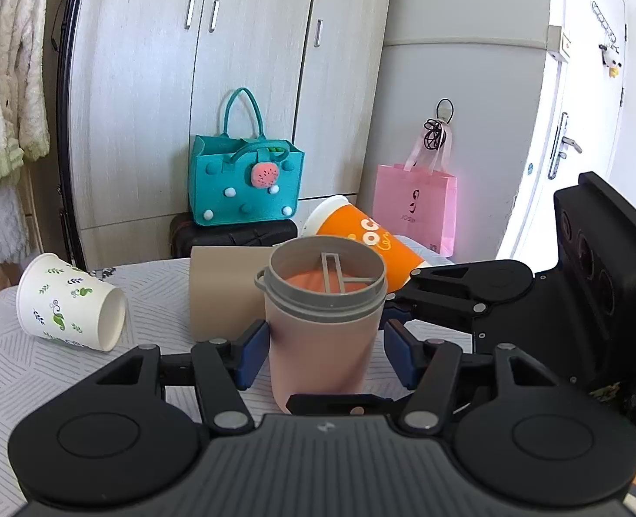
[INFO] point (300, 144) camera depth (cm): 106.2
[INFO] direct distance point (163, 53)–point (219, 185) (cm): 41.3
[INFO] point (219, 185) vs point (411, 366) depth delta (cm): 65.0
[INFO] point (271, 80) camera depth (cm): 88.7
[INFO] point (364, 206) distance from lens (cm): 130.7
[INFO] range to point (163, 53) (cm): 66.2
